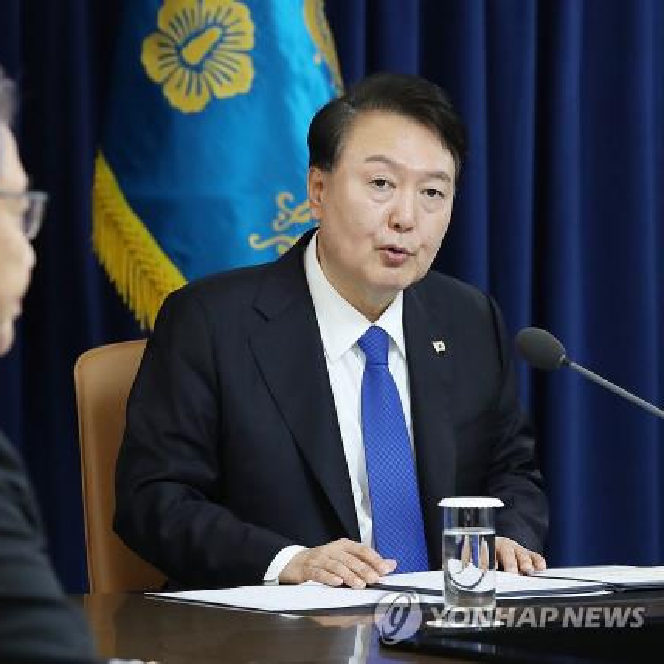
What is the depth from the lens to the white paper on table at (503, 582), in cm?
439.1
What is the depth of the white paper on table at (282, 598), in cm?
425.4
